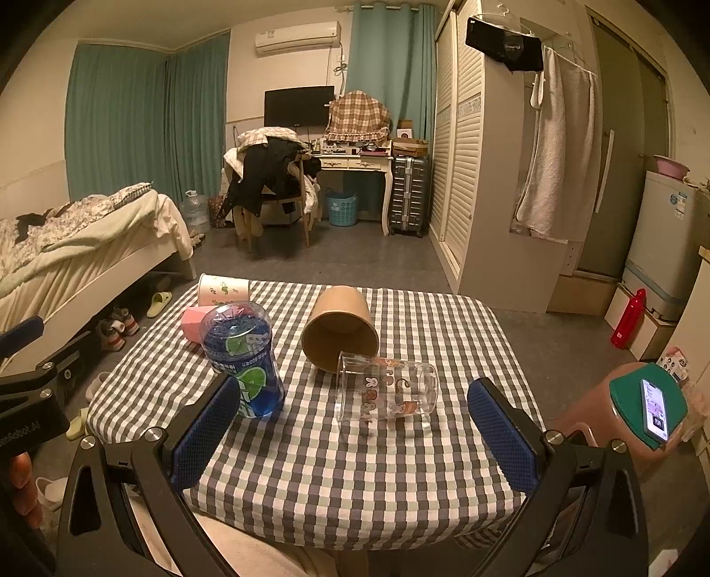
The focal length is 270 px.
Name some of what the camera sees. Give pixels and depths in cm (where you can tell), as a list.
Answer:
- checked tablecloth (337, 480): 20.7 cm
- blue plastic cup (242, 357): 22.3 cm
- white floral paper cup (224, 290): 38.9 cm
- phone (655, 409)
- pink cup (193, 324): 32.6 cm
- brown paper cup (340, 329): 34.6 cm

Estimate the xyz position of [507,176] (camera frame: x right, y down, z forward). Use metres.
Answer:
(0.704, -0.560, 1.032)

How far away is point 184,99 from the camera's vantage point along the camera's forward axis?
223.7cm

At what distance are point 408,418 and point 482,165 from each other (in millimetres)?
1172

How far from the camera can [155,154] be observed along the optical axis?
2.359 metres

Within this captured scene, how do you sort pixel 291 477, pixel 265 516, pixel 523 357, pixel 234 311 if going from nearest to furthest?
pixel 265 516
pixel 291 477
pixel 234 311
pixel 523 357

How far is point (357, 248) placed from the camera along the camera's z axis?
2.112 m

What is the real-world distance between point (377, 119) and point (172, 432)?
271.8cm

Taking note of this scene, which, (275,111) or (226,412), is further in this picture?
(275,111)

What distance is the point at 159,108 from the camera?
6.981ft

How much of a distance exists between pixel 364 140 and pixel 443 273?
1.434 meters

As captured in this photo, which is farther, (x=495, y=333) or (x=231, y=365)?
(x=495, y=333)

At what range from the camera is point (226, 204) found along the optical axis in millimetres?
1818

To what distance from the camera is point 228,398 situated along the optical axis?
9.4 cm

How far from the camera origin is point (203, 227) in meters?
2.442

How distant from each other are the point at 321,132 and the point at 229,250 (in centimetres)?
146.8

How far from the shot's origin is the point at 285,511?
0.575 feet

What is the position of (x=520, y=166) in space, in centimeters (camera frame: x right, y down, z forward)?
(77.2, -61.7, 100.2)
